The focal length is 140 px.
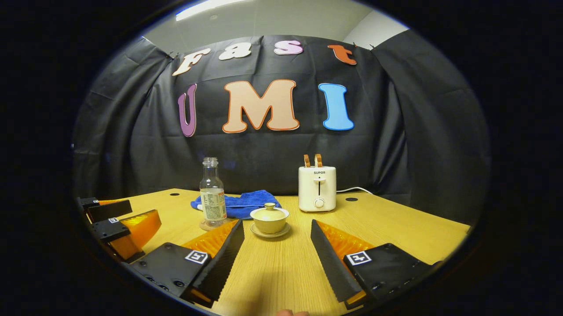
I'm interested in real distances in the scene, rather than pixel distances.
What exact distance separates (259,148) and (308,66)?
624 mm

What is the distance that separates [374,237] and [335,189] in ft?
0.76

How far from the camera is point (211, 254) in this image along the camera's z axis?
70mm

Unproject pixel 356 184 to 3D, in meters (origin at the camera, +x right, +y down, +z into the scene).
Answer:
(0.397, 0.137, 0.657)

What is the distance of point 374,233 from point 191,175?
0.89 meters

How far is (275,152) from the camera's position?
0.67 meters

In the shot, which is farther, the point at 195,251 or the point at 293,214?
the point at 293,214

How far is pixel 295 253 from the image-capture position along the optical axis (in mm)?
216

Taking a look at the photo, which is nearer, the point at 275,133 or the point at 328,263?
the point at 328,263

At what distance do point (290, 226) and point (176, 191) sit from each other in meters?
0.76

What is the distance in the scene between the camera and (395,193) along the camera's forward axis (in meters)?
0.59

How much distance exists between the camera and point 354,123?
2.064 feet

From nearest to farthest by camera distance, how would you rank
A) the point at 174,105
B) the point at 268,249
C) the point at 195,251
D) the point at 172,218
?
the point at 195,251
the point at 268,249
the point at 172,218
the point at 174,105

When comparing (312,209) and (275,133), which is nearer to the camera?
(312,209)

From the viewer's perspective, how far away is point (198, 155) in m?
0.68

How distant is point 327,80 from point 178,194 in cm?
111.4

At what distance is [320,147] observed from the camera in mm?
658

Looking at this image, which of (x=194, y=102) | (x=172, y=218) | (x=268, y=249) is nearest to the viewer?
(x=268, y=249)

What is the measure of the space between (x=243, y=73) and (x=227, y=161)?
58.7 centimetres

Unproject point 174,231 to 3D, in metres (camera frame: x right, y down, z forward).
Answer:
(-0.280, 0.208, 0.239)

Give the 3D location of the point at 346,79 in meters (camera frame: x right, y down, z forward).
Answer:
(0.387, -0.554, 0.628)

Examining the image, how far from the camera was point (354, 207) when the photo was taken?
45.0 cm

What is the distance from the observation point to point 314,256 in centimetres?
20.3
